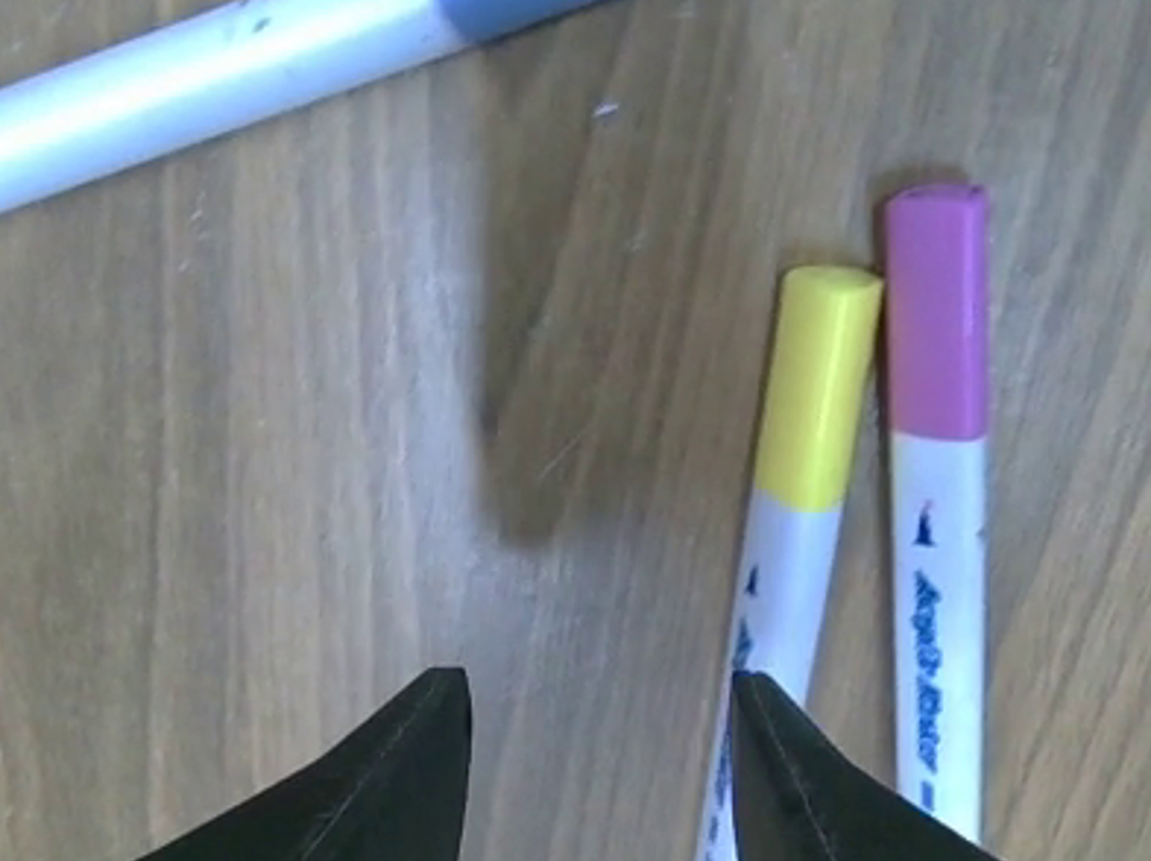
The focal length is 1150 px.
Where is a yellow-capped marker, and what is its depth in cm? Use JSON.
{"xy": [830, 303], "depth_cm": 14.2}
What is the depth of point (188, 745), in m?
0.189
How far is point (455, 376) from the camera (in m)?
0.158
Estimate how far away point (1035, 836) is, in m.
0.189
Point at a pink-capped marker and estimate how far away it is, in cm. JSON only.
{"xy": [935, 265], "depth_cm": 13.8}
